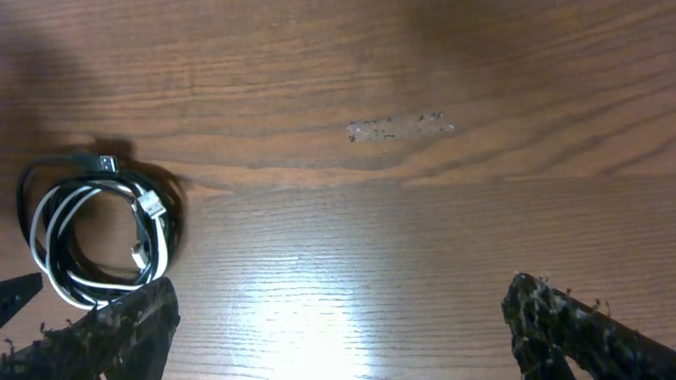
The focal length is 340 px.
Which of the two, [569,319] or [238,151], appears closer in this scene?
[569,319]

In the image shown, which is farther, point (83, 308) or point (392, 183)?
point (83, 308)

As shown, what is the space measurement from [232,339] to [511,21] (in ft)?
1.114

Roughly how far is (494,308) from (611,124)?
0.532ft

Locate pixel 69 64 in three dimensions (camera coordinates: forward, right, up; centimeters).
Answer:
(29.6, -23.2, 10.8)

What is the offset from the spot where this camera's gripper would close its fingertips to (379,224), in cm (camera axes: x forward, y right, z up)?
(17.9, 3.6, 0.6)

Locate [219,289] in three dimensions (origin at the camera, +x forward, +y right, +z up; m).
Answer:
(0.295, -0.100, -0.088)

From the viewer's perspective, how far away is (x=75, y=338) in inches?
2.47

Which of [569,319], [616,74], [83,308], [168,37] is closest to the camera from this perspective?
[569,319]

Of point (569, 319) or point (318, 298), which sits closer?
point (569, 319)

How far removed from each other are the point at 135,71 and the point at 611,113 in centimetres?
37.6

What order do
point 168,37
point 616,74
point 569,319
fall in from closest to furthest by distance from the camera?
point 569,319
point 616,74
point 168,37

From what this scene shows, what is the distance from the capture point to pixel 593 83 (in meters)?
0.247

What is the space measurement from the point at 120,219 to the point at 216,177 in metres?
0.098

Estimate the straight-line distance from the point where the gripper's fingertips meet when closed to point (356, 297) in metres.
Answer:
0.195

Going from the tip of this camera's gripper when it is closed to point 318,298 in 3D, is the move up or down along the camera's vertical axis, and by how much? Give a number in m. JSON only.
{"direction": "down", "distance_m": 0.056}

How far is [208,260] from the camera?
0.966ft

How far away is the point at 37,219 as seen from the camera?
292 mm

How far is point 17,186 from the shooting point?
12.10 inches

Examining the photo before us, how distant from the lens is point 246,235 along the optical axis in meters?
0.288

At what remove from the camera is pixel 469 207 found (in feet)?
0.868

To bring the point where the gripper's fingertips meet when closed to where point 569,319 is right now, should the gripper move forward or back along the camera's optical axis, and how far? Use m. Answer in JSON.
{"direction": "back", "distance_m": 0.023}

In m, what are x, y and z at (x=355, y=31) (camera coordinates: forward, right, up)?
(0.265, 0.016, 0.122)

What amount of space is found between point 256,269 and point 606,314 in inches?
10.89

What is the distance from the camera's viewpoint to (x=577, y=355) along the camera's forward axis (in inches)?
2.67

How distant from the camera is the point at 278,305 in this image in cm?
29.0

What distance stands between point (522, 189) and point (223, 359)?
0.940 ft
